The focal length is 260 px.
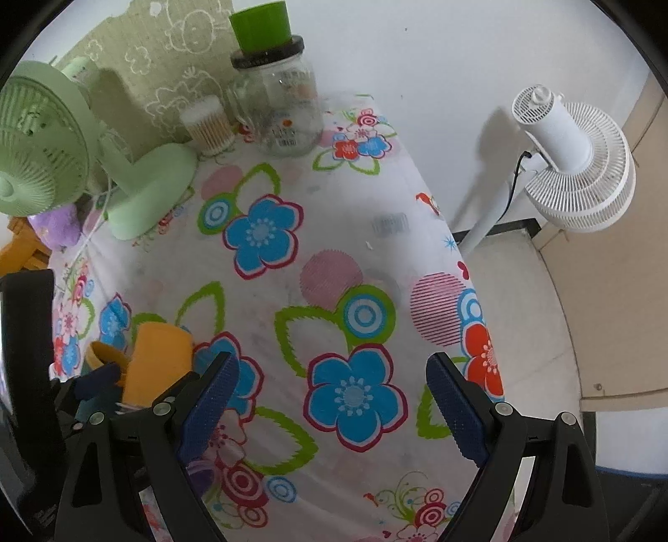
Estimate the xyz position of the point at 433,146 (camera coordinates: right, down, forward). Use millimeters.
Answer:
(222, -305, 472)

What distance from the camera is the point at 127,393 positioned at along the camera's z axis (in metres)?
0.136

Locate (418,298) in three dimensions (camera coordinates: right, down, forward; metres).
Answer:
(0.074, 0.011, 0.210)

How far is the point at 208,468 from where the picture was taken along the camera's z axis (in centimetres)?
16.4

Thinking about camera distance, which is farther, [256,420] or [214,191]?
[214,191]

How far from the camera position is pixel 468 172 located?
0.568m

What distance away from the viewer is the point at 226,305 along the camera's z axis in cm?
22.4

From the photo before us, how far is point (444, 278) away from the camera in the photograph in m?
0.214

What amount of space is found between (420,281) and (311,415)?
0.145 meters

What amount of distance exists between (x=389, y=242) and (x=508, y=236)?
3.660 ft

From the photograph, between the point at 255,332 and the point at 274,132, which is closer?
the point at 255,332

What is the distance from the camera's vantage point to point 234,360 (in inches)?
4.37

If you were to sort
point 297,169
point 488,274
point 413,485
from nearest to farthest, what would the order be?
1. point 413,485
2. point 297,169
3. point 488,274

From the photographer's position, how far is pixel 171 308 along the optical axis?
22.9 cm

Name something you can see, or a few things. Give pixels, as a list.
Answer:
- white fan (572, 166)

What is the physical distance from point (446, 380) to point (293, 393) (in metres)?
0.137

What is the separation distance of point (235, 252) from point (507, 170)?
75.7cm

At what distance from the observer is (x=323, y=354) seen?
0.663ft
